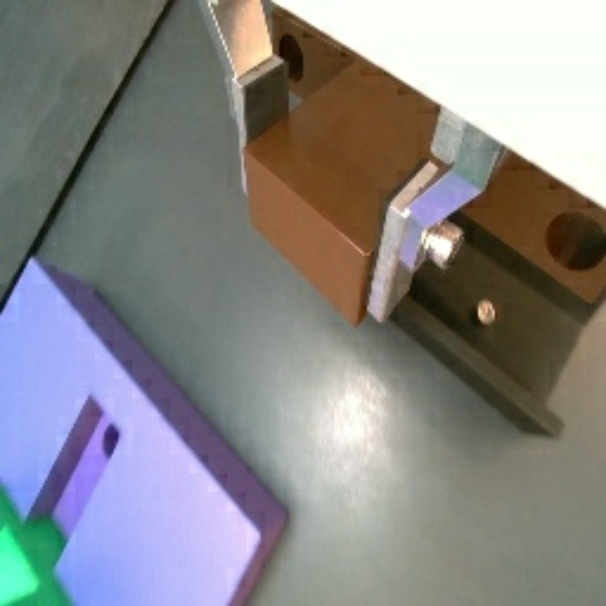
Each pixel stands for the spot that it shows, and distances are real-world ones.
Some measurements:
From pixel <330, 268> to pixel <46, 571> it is 22.7 centimetres.
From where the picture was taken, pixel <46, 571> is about 22.4 centimetres away.
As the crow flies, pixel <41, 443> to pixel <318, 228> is 22.5 centimetres.
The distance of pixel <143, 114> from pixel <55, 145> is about 8.1 centimetres.
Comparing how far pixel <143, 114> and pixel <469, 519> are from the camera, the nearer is pixel <469, 519>.
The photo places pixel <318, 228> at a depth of 13.9 centimetres.
